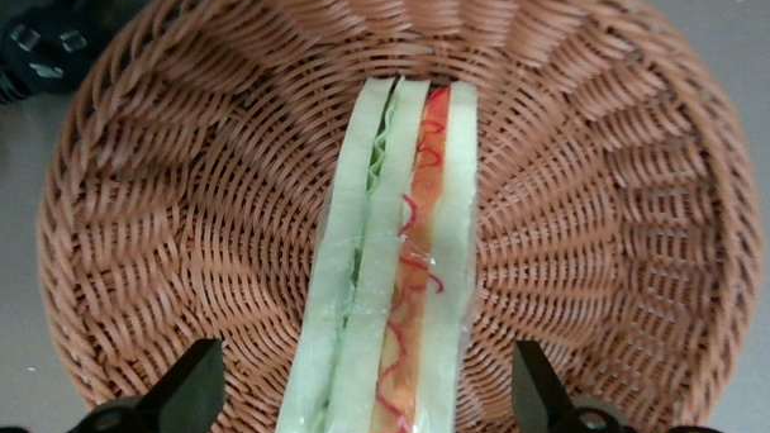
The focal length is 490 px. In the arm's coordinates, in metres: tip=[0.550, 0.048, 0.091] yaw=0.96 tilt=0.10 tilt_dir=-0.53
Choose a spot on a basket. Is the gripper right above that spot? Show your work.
Basket: at (608, 132)
Where the gripper would land: (372, 346)
Error right in the image ~ 0.103 m
Error up in the image ~ 0.059 m
Image right, in the arm's axes = (cos(yaw), sin(yaw)) = (cos(0.96), sin(0.96)) = (0.574, 0.819)
Image up, in the arm's axes = (-sin(yaw), cos(yaw)) = (-0.819, 0.574)
Move = error right * image right + error up * image up = 0.103 * (0.574, 0.819) + 0.059 * (-0.819, 0.574) = (0.011, 0.118) m
Target = tip + move = (0.550, 0.048) + (0.011, 0.118) = (0.561, 0.166) m
Distance to move = sqrt(0.011**2 + 0.118**2) = 0.119 m
Lined up (within 0.02 m)? 0.119 >= 0.02, so no
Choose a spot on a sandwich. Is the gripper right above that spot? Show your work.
Sandwich: at (399, 296)
Where the gripper would land: (372, 346)
Error right in the image ~ 0.009 m
Error up in the image ~ 0.020 m
Image right, in the arm's axes = (cos(yaw), sin(yaw)) = (cos(0.96), sin(0.96)) = (0.574, 0.819)
Image up, in the arm's axes = (-sin(yaw), cos(yaw)) = (-0.819, 0.574)
Move = error right * image right + error up * image up = 0.009 * (0.574, 0.819) + 0.020 * (-0.819, 0.574) = (-0.011, 0.019) m
Target = tip + move = (0.550, 0.048) + (-0.011, 0.019) = (0.539, 0.067) m
Distance to move = sqrt((-0.011)**2 + 0.019**2) = 0.022 m
Lined up (within 0.02 m)? 0.022 >= 0.02, so no
